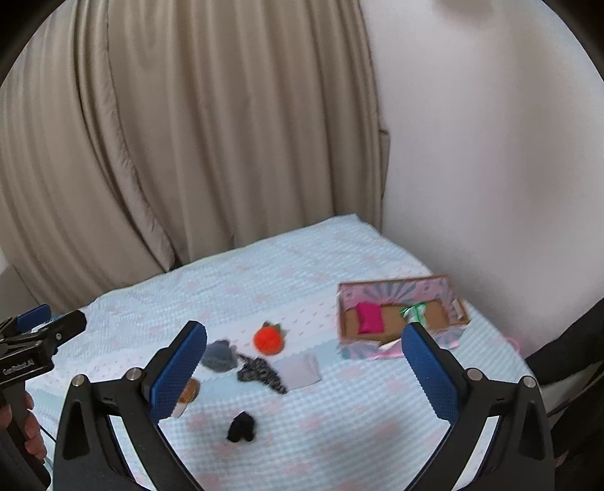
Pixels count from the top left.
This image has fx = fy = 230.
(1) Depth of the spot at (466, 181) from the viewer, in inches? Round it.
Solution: The camera is 23 inches from the spot at (466, 181).
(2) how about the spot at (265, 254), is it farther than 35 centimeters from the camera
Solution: yep
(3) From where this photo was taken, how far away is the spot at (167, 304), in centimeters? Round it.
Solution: Maybe 74 centimeters.
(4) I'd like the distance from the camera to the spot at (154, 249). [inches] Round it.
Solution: Close to 33 inches.
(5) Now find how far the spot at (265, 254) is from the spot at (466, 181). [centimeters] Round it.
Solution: It's about 75 centimeters.
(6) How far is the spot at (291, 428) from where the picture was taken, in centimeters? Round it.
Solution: Roughly 39 centimeters from the viewpoint.
